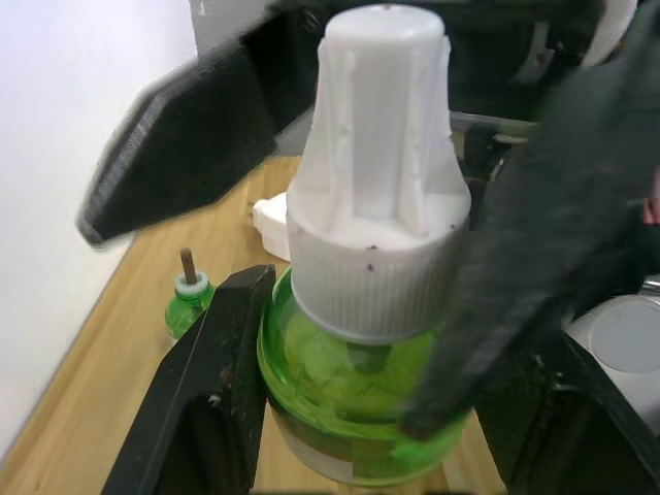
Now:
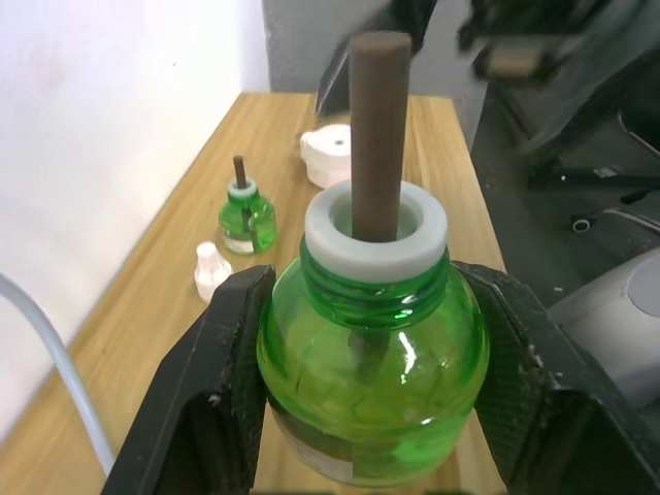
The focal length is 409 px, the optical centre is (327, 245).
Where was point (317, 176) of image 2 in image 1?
[273, 246]
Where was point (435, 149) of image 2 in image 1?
hidden
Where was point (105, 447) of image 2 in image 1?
out of view
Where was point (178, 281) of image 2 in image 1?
[128, 381]
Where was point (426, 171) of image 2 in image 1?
hidden
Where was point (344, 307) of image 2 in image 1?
moved
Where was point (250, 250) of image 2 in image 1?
hidden
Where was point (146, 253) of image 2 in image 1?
[87, 349]
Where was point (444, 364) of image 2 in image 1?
moved
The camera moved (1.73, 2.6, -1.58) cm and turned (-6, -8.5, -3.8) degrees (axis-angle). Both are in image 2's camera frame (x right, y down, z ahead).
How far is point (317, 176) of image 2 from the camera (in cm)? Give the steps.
Same point in image 1: (273, 246)
Lens distortion: small
Without the rotation = (273, 246) rotated by (6, 8.5, 3.8) degrees = (335, 202)
Disparity in y = 202 - 176 = 26 px
Pixels from centre = 202 - 245 = -43 px
Depth = (focal length × move down - pixels from centre × move ahead) / disparity = (409 × 2.6 - (-43) × (-1.58)) / 26 = (1063.4 - 67.94) / 26 = 995.46 / 26 = 38.3 cm
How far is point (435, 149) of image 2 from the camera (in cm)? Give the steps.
Same point in image 1: hidden, so can't triangulate
Estimated depth ≈ 43.9 cm
